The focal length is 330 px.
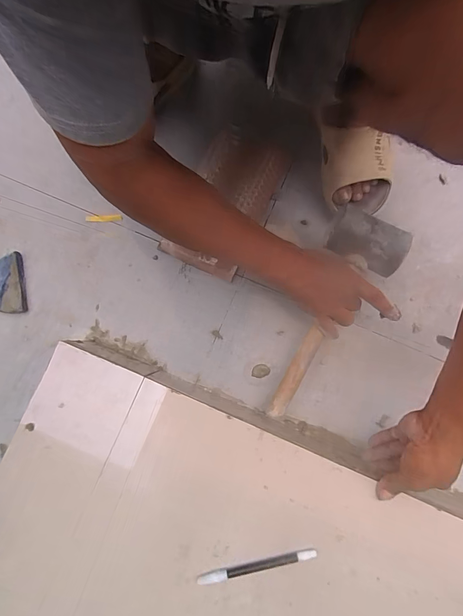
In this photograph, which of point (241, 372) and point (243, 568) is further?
point (241, 372)

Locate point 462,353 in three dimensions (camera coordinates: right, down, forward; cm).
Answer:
(22.0, 4.3, 31.6)

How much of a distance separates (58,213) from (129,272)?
0.161 meters

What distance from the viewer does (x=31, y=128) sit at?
0.572 m

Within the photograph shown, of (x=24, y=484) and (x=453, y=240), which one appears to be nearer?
(x=24, y=484)

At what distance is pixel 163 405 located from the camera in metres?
0.424

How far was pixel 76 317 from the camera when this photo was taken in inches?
21.03

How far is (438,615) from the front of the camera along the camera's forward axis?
0.399m

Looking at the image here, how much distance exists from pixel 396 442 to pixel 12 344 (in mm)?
578

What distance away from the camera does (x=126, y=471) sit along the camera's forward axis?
0.410 meters

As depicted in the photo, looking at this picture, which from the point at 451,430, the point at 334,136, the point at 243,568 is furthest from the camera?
the point at 334,136

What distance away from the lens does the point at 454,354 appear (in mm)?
331

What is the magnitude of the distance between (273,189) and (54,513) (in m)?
0.555

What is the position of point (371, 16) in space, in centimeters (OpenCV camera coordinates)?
(10.1, -21.0, 24.0)

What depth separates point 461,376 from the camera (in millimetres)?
315

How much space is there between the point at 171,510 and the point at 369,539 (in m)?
0.245

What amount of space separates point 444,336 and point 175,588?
0.517 m

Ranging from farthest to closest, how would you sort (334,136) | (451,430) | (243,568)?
(334,136) > (243,568) > (451,430)

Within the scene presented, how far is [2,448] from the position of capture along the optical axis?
1.658 feet

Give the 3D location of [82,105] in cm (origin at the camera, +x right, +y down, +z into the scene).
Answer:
(-10.8, -14.7, 24.2)

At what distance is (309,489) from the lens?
408 mm

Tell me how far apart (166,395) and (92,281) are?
0.795 ft

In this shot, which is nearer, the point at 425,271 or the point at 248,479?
the point at 248,479
